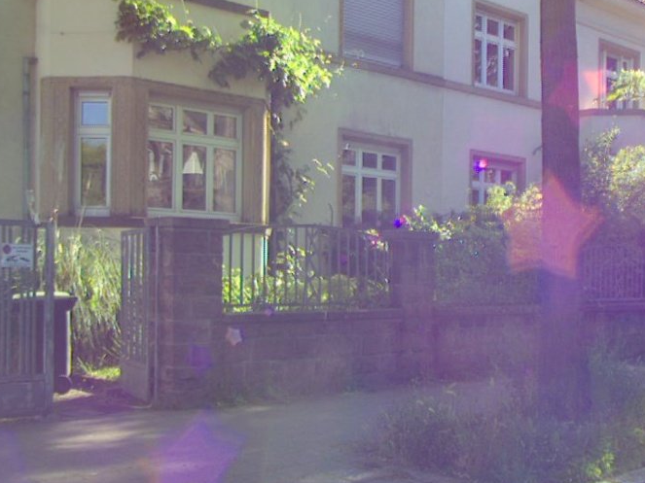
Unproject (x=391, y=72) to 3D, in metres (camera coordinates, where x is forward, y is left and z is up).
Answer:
(18.96, -1.34, 3.17)

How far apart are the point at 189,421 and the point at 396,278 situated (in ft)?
13.1

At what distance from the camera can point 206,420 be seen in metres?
8.36

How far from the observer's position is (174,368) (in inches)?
363

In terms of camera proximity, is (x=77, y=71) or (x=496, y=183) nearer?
(x=77, y=71)

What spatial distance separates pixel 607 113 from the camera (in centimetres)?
2330

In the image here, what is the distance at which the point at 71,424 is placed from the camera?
313 inches

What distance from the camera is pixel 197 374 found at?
9321 millimetres

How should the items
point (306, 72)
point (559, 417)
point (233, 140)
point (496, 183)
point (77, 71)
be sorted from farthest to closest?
point (496, 183), point (306, 72), point (233, 140), point (77, 71), point (559, 417)

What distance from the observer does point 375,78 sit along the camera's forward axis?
1862 cm

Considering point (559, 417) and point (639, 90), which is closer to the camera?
point (559, 417)

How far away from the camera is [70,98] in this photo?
527 inches

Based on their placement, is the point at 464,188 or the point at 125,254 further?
the point at 464,188

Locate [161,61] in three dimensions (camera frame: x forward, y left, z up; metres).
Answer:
(13.68, 2.28, 2.44)

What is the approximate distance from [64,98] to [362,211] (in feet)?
30.4

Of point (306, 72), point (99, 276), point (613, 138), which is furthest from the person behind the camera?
point (613, 138)

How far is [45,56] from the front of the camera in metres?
13.5

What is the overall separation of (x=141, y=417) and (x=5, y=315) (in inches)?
56.7

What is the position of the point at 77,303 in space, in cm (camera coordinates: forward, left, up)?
(1169, 299, -73)

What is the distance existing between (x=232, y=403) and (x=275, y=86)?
8.44 metres

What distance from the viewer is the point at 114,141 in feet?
43.7

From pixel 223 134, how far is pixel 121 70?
6.42 ft

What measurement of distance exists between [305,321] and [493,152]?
38.9 ft
